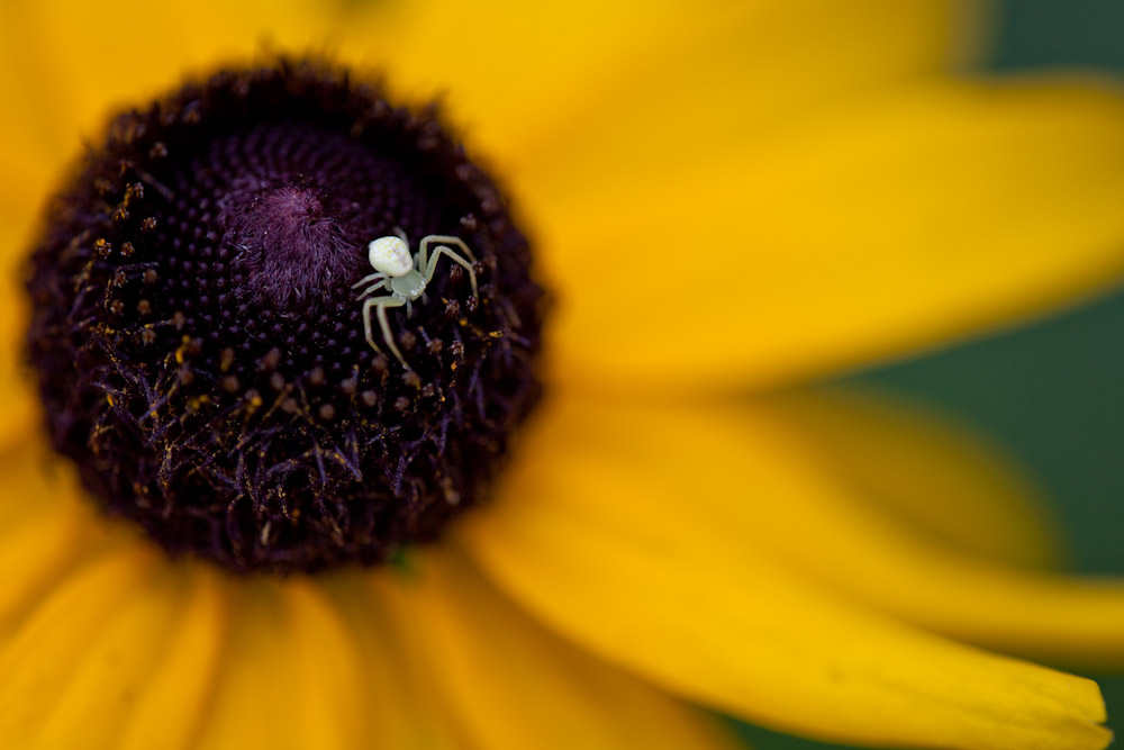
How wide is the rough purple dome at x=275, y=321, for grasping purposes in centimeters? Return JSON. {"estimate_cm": 1.5}
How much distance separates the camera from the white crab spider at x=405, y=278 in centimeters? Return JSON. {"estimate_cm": 5.4}
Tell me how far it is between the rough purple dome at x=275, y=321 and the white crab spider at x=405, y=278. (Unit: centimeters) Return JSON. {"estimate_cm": 0.4}
